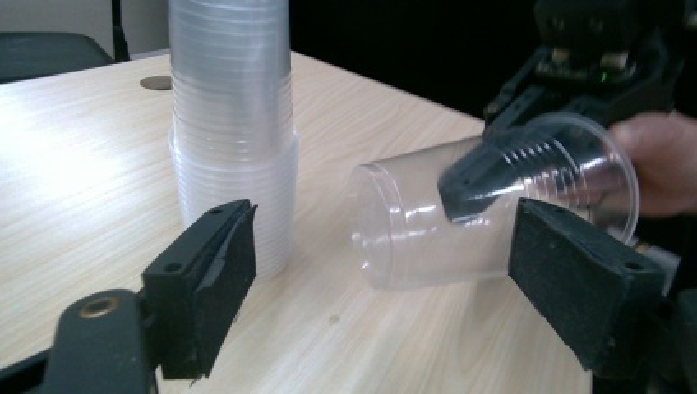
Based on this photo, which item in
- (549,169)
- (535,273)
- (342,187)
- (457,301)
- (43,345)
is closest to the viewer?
(535,273)

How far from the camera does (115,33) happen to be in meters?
0.989

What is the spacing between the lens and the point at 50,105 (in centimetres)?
36.6

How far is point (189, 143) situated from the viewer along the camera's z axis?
0.180 meters

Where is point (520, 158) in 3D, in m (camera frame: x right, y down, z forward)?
(0.067, -0.015, 0.139)

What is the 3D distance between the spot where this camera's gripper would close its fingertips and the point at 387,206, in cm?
1.9

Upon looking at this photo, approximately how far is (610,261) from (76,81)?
20.88 inches

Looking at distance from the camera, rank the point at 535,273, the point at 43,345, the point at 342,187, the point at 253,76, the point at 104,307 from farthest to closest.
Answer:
1. the point at 342,187
2. the point at 43,345
3. the point at 253,76
4. the point at 535,273
5. the point at 104,307

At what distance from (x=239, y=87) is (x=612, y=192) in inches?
6.46

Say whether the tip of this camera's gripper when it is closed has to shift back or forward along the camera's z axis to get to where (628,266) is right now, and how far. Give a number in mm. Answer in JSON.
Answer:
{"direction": "back", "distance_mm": 47}

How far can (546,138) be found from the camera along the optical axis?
14.6 cm

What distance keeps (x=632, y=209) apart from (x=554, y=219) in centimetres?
8.7

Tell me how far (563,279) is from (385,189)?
0.068 metres

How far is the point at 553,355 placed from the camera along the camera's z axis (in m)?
0.231

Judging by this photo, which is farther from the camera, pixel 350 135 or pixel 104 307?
pixel 350 135

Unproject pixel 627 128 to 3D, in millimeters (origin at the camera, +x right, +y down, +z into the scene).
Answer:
(126, -31, 160)

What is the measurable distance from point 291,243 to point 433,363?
121mm

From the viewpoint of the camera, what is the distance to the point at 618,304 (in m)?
0.065

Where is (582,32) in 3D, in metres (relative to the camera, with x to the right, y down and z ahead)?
(0.119, -0.085, 0.181)

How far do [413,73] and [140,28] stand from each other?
130.2 centimetres

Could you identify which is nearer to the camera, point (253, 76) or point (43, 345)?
point (253, 76)

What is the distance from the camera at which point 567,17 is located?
18.1 cm

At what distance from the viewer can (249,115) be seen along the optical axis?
0.172 metres

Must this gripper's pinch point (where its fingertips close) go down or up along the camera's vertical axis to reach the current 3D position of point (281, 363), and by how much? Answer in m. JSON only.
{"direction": "down", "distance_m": 0.086}

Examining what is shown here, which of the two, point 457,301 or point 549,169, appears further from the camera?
point 457,301

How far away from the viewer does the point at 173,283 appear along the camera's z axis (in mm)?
65

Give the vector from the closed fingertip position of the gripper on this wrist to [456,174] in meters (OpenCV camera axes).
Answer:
(0.031, -0.016, 0.023)
